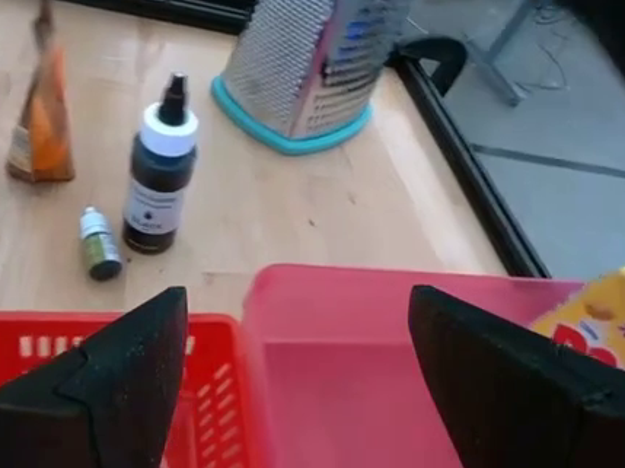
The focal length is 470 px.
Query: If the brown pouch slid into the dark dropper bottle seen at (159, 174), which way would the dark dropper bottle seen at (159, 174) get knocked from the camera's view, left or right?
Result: Right.
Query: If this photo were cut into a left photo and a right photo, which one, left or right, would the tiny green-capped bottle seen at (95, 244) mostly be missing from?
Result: Right.
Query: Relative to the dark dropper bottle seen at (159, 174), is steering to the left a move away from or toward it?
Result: Toward.
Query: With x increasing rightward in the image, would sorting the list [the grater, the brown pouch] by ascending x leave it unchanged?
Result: No.
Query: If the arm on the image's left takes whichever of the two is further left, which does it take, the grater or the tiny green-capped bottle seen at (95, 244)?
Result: The tiny green-capped bottle.
